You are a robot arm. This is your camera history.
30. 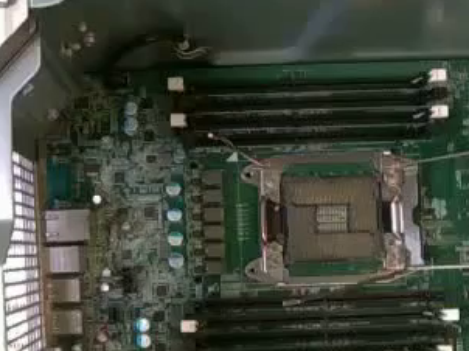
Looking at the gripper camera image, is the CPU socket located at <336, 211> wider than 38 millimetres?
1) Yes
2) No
1)

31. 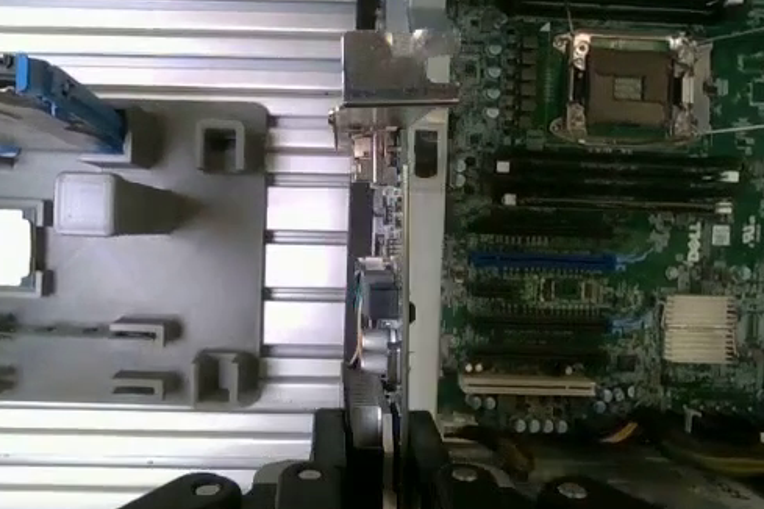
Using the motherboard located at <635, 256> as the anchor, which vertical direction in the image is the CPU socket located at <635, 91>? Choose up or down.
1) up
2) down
1)

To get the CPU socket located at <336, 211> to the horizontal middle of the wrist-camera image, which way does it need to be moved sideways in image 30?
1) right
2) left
2)

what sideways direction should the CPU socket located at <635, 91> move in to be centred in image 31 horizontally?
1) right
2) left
2)

